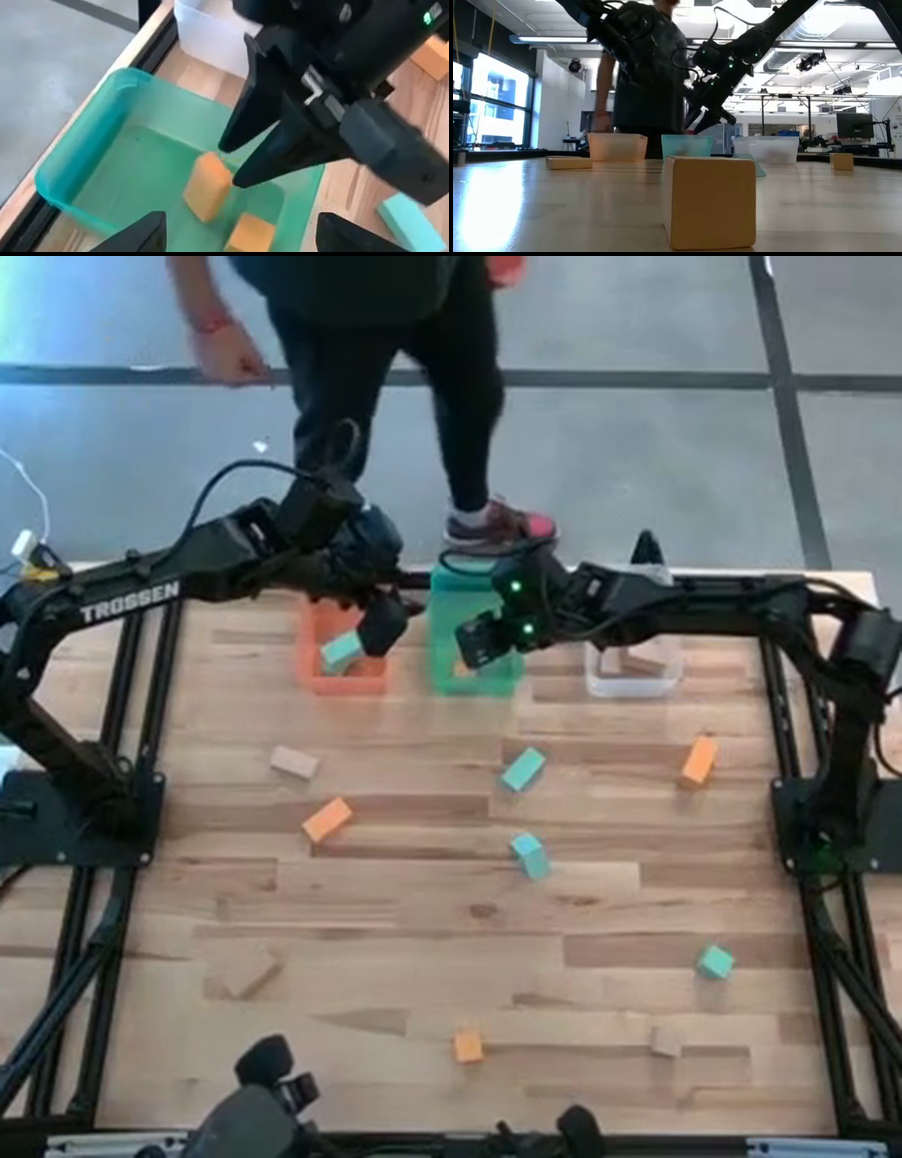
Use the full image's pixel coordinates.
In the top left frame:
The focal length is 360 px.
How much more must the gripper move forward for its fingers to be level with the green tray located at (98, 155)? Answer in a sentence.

The approach depth from the fingertips to the green tray located at (98, 155) is about 20.5 cm.

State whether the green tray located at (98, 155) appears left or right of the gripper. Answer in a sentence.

To grasp the green tray located at (98, 155), the jaws have to slide left.

